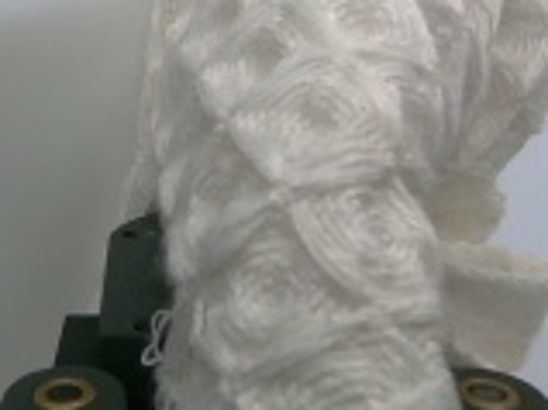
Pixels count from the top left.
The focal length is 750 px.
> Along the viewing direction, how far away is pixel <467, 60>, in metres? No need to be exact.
Pixel <467, 60> sits about 0.08 metres away.
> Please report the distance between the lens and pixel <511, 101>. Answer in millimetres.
Roughly 95 millimetres from the viewpoint.
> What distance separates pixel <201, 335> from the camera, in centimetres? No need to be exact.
Somewhere near 7 centimetres.
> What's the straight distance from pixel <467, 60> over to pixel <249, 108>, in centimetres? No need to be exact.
About 3 centimetres.
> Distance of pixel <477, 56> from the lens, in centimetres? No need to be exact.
Around 9 centimetres.
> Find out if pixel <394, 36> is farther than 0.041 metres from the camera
Yep.
